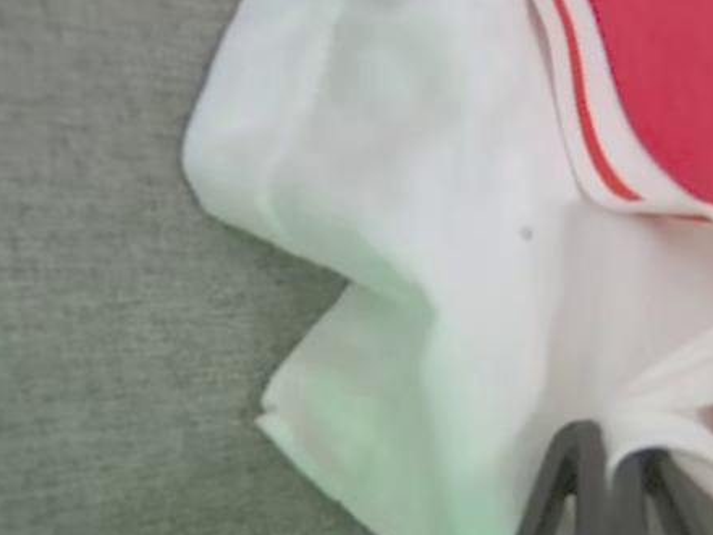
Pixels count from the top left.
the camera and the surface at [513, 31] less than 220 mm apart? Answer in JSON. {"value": true}
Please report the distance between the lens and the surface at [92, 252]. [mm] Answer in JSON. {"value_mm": 140}
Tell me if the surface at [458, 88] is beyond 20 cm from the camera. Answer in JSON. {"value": false}
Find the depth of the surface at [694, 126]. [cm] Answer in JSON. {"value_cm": 17.7}
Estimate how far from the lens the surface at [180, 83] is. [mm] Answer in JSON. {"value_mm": 151}
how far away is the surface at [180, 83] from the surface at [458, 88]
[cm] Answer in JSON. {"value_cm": 4.6}
